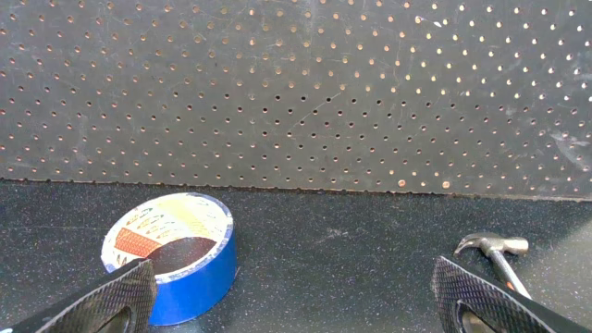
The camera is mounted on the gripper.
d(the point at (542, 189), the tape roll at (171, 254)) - 0.405m
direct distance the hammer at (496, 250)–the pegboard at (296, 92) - 0.233m
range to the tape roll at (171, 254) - 0.266m
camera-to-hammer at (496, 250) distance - 0.266m
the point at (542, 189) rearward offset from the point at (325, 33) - 0.066m
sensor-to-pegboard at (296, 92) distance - 0.301m
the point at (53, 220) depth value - 0.294m
